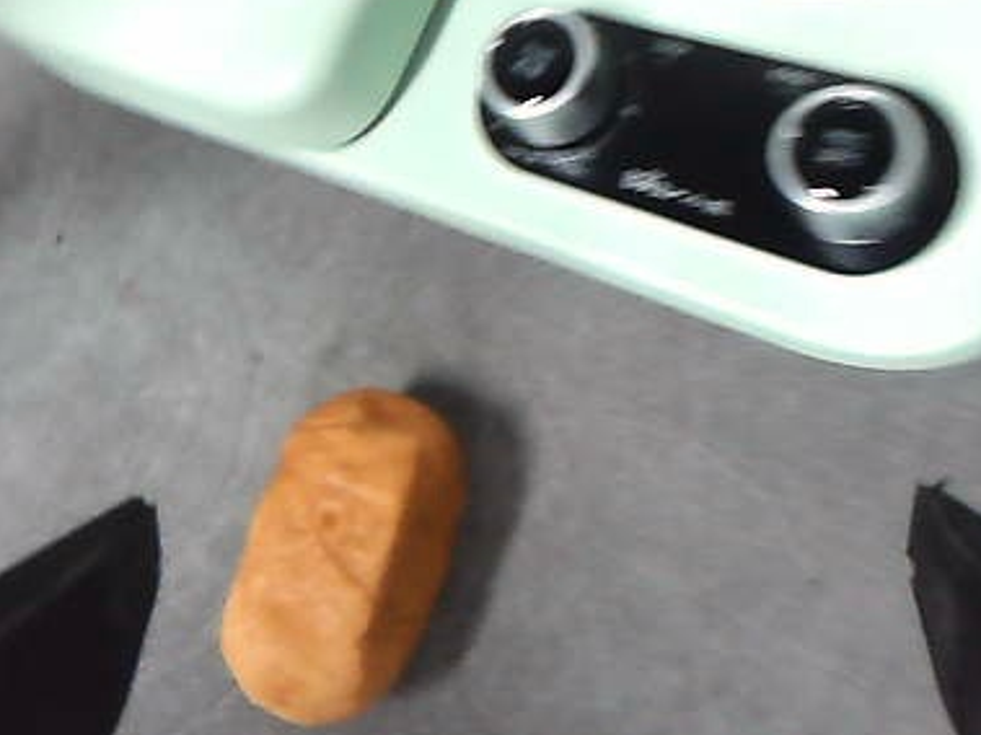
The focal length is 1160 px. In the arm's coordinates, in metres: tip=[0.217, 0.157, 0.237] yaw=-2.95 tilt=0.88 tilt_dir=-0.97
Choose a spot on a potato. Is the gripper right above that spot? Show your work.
Potato: at (342, 568)
Where the gripper would land: (885, 673)
Gap right in the picture ≈ -0.131 m
Gap up in the picture ≈ 0.025 m
Picture right, in the arm's axes = (cos(yaw), sin(yaw)) = (cos(-2.95), sin(-2.95)) = (-0.982, -0.190)
Picture up, in the arm's axes = (-sin(yaw), cos(yaw)) = (0.190, -0.982)
Move = gap right × picture right + gap up × picture up = -0.131 × (-0.982, -0.190) + 0.025 × (0.190, -0.982) = (0.133, 0.000) m
New position = tip + move = (0.217, 0.157) + (0.133, 0.000) = (0.350, 0.157) m
Length of the move = √(0.133² + 0.000²) = 0.133 m
Lined up (within 0.02 m)? 0.133 ≥ 0.02, so no
